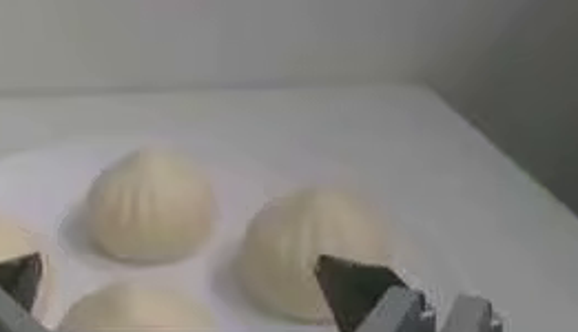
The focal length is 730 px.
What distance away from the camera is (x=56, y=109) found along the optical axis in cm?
60.4

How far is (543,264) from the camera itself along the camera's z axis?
0.480m

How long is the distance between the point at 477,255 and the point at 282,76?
241 mm

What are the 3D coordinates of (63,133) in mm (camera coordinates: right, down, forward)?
(-183, -25, 567)

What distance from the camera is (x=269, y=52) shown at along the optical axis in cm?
63.0

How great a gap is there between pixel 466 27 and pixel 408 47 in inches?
1.98

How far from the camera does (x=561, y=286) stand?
46.0 centimetres

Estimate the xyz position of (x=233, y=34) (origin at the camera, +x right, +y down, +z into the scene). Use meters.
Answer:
(-0.049, -0.113, 0.617)

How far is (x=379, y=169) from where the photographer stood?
56.4 centimetres

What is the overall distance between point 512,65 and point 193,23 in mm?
281

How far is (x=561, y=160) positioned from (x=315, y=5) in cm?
27.7

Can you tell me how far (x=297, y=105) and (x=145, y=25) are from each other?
0.152 m

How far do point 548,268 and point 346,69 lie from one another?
247 mm

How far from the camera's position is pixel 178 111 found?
614mm

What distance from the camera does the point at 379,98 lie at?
0.676 metres

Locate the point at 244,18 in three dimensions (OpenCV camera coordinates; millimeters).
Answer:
(-39, -125, 613)

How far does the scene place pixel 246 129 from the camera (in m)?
0.602

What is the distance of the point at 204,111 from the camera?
62.2 cm
